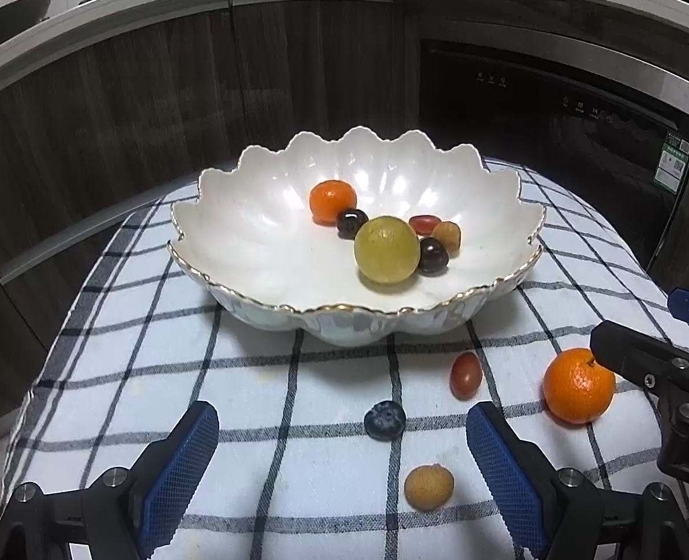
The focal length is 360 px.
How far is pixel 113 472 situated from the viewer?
64 millimetres

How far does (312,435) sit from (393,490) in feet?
0.18

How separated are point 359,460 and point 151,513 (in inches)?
4.93

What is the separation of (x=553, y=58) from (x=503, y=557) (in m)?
0.64

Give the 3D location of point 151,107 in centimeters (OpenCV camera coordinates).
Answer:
(-33.0, -30.6, 49.6)

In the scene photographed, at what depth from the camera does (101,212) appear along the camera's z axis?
21.28 inches

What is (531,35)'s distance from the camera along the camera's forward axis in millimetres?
429

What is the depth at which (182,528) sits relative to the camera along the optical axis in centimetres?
13.0

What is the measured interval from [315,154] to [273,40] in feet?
1.22

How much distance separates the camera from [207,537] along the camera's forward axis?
0.13 metres

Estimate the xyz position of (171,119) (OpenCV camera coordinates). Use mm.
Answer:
(-303, -291, 530)

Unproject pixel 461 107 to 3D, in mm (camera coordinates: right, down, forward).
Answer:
(241, -362, 648)

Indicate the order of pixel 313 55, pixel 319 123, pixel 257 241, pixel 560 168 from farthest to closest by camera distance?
pixel 319 123
pixel 313 55
pixel 560 168
pixel 257 241

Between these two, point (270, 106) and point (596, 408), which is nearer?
point (596, 408)

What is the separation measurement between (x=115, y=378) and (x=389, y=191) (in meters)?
0.30

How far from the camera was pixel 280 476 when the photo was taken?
0.16 meters

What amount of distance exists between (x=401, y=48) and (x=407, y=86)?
97 mm

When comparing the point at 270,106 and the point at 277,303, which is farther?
the point at 270,106

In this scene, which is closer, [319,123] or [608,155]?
[608,155]

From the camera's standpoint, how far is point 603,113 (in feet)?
1.29

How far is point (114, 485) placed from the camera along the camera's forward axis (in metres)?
0.06

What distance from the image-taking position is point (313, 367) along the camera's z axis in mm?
214

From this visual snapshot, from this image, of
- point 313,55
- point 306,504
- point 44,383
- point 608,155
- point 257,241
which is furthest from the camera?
point 313,55
